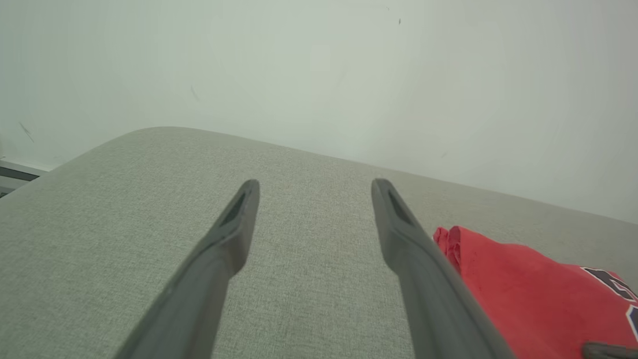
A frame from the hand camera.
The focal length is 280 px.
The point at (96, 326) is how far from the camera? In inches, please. approximately 6.9 inches
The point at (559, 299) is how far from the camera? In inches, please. approximately 8.8 inches
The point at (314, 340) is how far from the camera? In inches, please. approximately 7.7 inches
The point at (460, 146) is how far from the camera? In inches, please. approximately 24.8 inches
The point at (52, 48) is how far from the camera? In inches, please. approximately 22.2 inches
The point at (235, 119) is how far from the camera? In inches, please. approximately 24.6 inches
